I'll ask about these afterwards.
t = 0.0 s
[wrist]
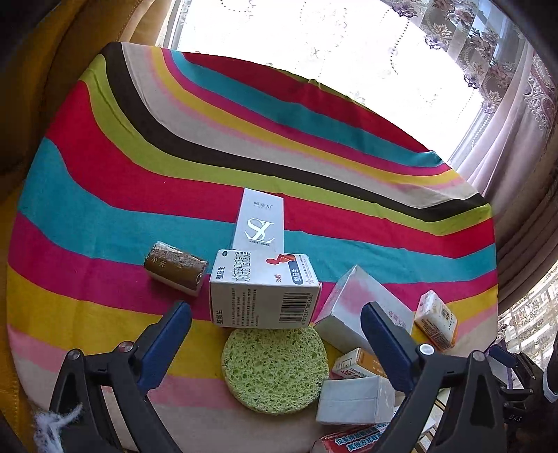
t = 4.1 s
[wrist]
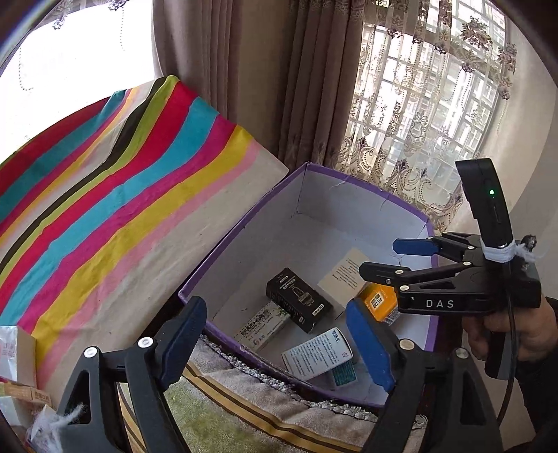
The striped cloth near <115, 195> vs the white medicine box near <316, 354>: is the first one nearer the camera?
nope
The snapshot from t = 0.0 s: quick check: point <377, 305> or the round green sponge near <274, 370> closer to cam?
point <377, 305>
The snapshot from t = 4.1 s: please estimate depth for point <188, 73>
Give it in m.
around 0.334 meters
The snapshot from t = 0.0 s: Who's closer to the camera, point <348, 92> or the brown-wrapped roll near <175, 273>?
the brown-wrapped roll near <175, 273>
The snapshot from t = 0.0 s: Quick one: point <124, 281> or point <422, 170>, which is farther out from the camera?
point <422, 170>
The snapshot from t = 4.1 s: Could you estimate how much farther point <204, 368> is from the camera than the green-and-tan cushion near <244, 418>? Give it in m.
around 0.043 meters
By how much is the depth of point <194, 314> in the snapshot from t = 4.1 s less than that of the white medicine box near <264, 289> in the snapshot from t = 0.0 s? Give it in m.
0.028 meters
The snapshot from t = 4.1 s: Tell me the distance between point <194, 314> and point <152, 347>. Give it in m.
around 0.030 meters
